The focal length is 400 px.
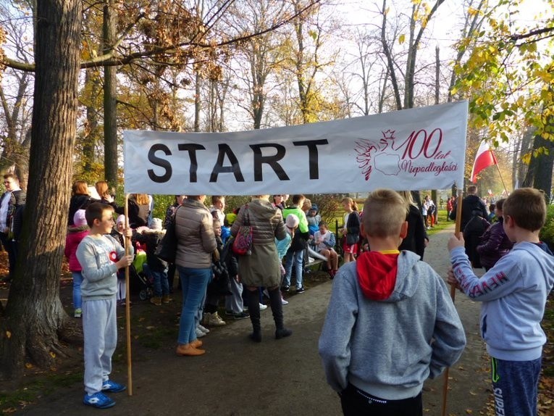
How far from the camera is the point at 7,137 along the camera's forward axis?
15.6m

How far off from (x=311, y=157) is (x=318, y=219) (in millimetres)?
6182

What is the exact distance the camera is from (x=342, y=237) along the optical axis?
33.2 feet

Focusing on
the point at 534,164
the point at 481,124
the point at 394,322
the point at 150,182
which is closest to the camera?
the point at 394,322

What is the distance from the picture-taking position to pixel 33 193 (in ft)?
14.9

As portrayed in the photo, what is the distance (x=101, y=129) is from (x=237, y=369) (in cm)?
1733

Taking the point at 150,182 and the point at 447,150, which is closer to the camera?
the point at 447,150

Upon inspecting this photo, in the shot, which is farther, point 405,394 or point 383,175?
point 383,175

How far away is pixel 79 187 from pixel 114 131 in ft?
18.6

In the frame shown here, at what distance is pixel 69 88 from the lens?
468cm

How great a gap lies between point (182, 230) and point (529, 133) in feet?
83.1

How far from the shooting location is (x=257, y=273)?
17.1 ft

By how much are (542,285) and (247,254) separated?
348 centimetres

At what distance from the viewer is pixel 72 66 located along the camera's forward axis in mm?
4680

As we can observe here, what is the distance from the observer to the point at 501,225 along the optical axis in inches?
192

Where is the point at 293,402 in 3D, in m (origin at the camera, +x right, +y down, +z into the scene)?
(0.15, 1.81, 3.74)

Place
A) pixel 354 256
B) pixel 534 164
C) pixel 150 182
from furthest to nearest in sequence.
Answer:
pixel 534 164 → pixel 354 256 → pixel 150 182

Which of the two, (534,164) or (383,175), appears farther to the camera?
(534,164)

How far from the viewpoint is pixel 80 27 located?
4.83 m

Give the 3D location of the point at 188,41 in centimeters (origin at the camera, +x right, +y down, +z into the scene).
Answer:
(-152, -285, 690)

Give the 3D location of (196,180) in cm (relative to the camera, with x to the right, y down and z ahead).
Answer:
(-86, -30, 430)

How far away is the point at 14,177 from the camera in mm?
7871

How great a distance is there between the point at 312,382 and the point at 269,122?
2965 cm
